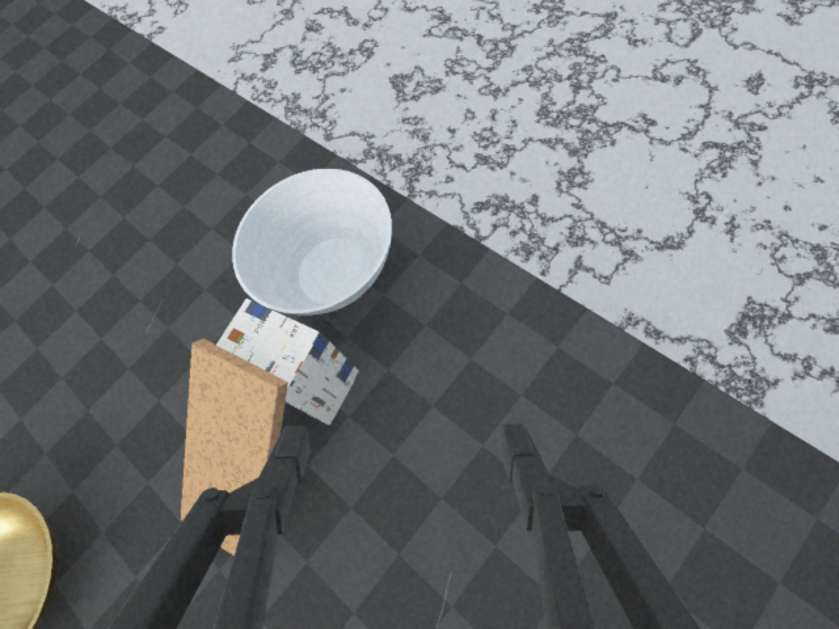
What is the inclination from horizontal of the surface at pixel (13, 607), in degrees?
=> 0
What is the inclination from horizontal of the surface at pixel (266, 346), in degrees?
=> 0
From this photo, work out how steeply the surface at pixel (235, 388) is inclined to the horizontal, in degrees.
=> 41
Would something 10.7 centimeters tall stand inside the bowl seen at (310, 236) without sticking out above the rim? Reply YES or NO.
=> NO
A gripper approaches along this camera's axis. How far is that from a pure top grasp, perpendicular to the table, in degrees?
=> 25
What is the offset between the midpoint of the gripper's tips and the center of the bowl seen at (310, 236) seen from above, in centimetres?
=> 19.7
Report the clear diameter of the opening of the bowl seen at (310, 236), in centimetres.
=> 11.9
